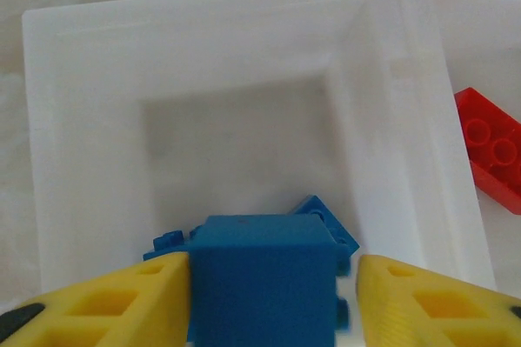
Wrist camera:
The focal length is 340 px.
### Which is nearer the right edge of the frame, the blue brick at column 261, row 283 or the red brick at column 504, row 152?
The red brick.

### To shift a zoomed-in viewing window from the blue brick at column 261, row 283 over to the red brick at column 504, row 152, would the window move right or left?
Right.

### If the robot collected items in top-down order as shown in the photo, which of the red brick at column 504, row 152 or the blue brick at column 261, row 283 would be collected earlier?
The red brick.

